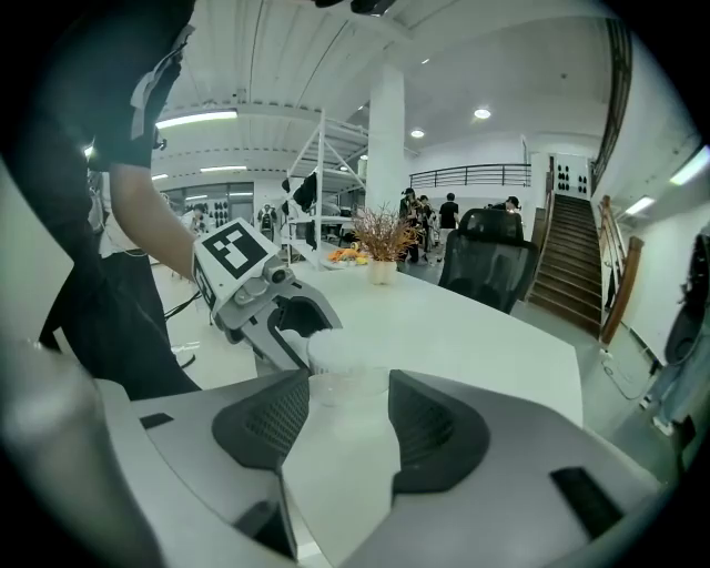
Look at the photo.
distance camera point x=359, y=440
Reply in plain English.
Somewhere near 14.1 cm.
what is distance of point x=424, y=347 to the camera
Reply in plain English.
Roughly 29.0 cm from the viewpoint.
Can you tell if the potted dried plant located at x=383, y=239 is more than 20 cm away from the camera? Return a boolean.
True
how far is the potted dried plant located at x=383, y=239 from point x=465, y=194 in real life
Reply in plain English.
Somewhere around 669.4 cm.
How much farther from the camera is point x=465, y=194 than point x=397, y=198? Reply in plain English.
351.5 cm behind.
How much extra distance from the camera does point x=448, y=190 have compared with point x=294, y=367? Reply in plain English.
Around 519.1 cm deeper.
